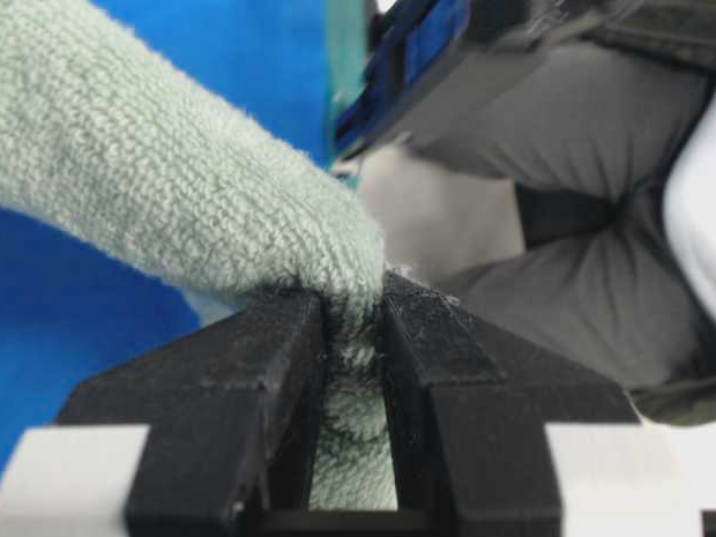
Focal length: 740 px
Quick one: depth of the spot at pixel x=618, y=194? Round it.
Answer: 32in.
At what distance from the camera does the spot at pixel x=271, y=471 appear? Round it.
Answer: 4in.
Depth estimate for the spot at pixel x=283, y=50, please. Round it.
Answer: 16in.
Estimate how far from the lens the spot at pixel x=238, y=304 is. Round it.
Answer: 6in.
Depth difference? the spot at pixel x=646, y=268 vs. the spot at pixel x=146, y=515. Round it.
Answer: 28in.
